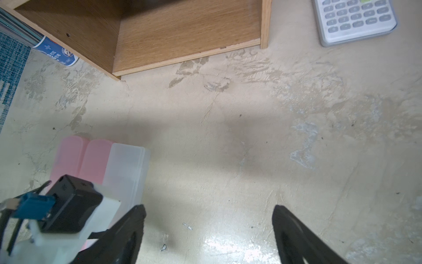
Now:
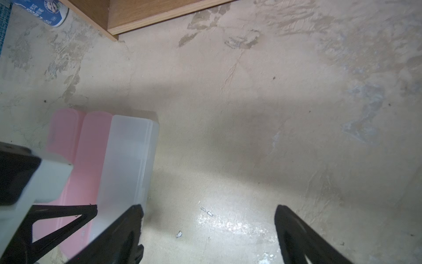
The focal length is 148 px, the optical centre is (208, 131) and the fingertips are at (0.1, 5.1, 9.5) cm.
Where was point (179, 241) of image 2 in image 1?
[163, 254]
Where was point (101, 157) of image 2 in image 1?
[100, 179]
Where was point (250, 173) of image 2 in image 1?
[222, 192]
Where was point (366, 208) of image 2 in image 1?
[309, 220]
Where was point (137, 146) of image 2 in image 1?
[131, 170]
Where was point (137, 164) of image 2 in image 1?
[131, 184]
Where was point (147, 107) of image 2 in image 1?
[141, 136]
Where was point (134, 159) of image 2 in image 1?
[129, 180]
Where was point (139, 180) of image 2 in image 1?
[132, 198]
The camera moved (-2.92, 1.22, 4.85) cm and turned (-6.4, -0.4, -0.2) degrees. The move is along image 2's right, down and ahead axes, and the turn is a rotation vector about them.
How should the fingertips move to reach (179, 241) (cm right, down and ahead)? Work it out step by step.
Match in image 1: (163, 254)
Lens distortion: small, but non-square pixels can throw off triangulation
Estimated depth ≈ 19.9 cm
Right of the camera ≈ -3.9 cm
Down from the camera ≈ 13.8 cm
From the fingertips = (right, down, depth) - fingertips = (-3.9, 13.8, 19.9) - (0.1, 5.1, 9.5) = (-4.0, 8.7, 10.4) cm
Between the fingers? no
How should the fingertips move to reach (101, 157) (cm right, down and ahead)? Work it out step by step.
Match in image 1: (100, 179)
Lens distortion: small
Corrected for the turn = (100, 179) rotated by (6.4, 0.4, 0.2) degrees = (105, 161)
Shift in x = 105 - 101 = 4 px, too small to triangulate
Estimated depth ≈ 23.8 cm
Right of the camera ≈ -17.2 cm
Down from the camera ≈ 4.0 cm
From the fingertips = (right, down, depth) - fingertips = (-17.2, 4.0, 23.8) - (0.1, 5.1, 9.5) = (-17.3, -1.1, 14.3) cm
Between the fingers? no
